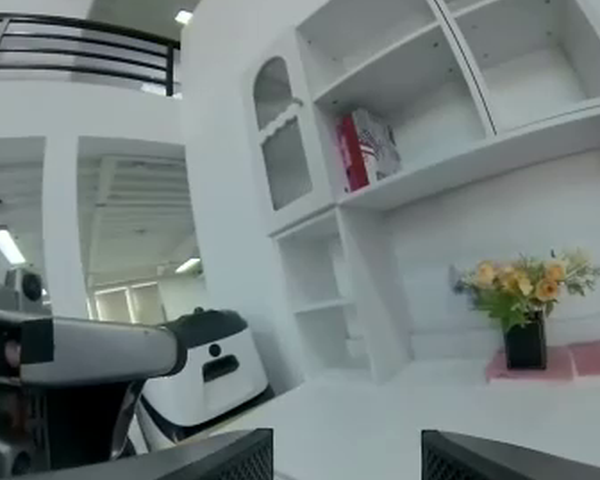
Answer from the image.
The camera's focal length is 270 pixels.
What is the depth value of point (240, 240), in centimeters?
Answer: Somewhere near 150.8 centimeters.
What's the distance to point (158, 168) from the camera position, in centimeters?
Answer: Somewhere near 230.2 centimeters.
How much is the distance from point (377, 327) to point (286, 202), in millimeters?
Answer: The distance is about 471 millimeters.
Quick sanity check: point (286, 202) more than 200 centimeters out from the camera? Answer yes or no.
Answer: No.
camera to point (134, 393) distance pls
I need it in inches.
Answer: I'd say 5.6 inches.
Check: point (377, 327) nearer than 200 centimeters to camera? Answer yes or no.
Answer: Yes.
